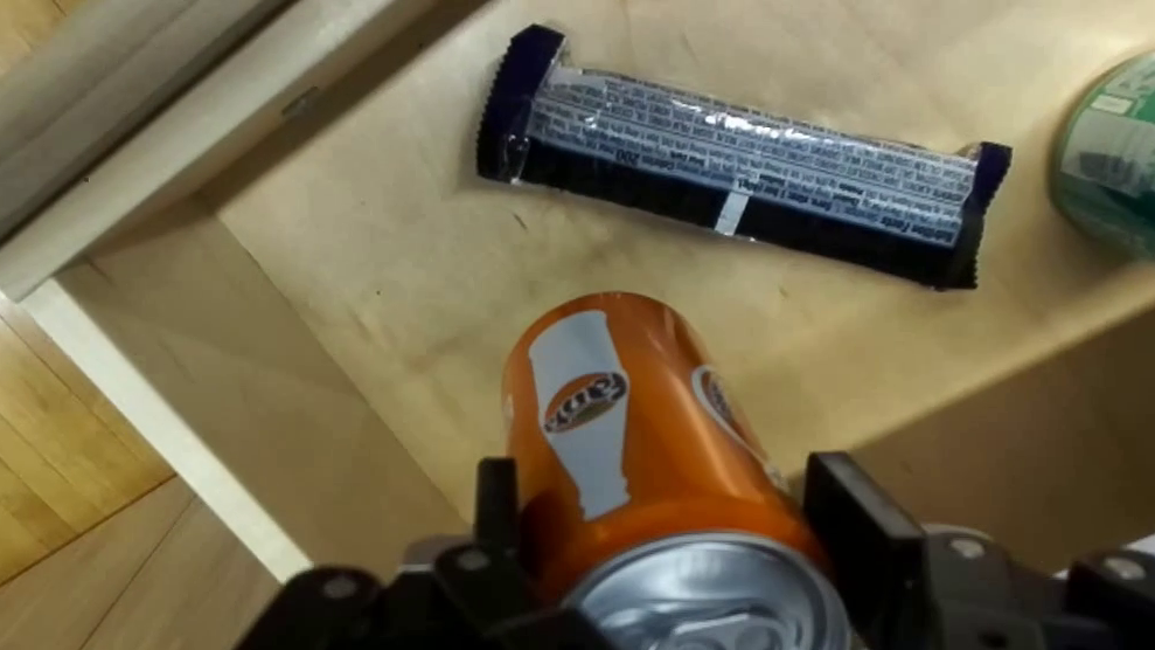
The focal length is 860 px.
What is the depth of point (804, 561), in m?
0.137
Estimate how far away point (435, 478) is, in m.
0.328
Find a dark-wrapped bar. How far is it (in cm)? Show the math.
Position in the image: (742, 175)
Opposite edges: (488, 95), (982, 224)
Apparent span = √((982 - 488)² + (224 - 95)²) = 511 px
True span ≈ 15.1 cm
Distance = focal length × true span / apparent span = 860 × 15.1 / 511 = 25.4 cm
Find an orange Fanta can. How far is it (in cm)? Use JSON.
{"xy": [647, 403], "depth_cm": 16.5}
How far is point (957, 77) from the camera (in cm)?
25.3
